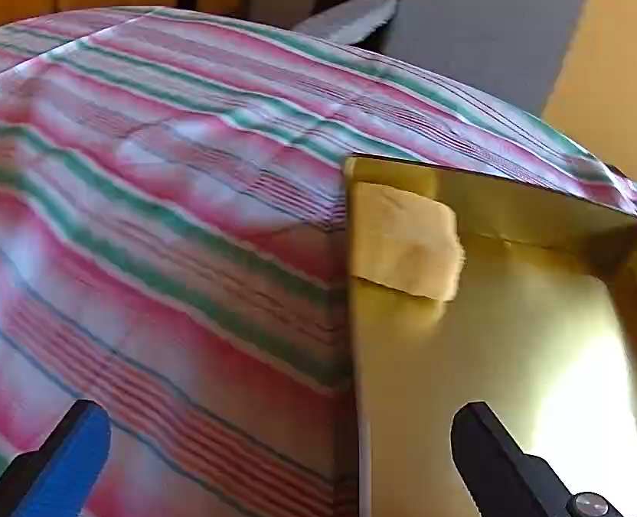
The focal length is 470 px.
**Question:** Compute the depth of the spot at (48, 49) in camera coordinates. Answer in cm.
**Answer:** In camera coordinates, the spot at (48, 49) has a depth of 44.4 cm.

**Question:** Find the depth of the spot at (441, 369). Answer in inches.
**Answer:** In this image, the depth of the spot at (441, 369) is roughly 9.6 in.

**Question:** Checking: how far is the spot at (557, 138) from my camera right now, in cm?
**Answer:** The estimated depth of the spot at (557, 138) from the camera is 47.6 cm.

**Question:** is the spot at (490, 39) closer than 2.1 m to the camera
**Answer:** yes

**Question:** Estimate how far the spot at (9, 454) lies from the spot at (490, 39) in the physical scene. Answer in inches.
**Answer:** The 3D distance between the spot at (490, 39) and the spot at (9, 454) comes to 40.3 in.

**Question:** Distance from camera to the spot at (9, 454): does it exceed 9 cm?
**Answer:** yes

